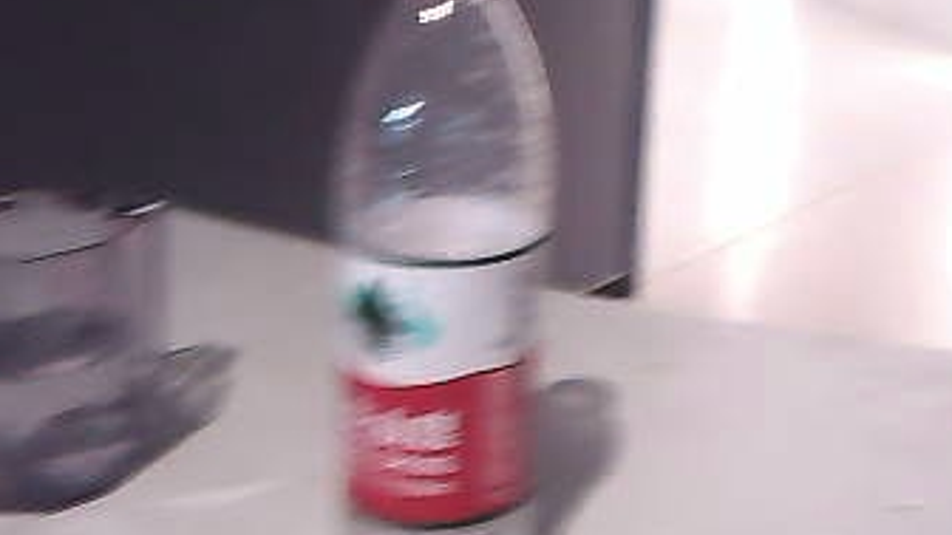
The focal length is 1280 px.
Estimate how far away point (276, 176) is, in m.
1.864
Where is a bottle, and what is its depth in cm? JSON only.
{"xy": [440, 219], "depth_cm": 38.1}
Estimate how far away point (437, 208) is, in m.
0.380
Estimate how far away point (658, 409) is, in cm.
58.7
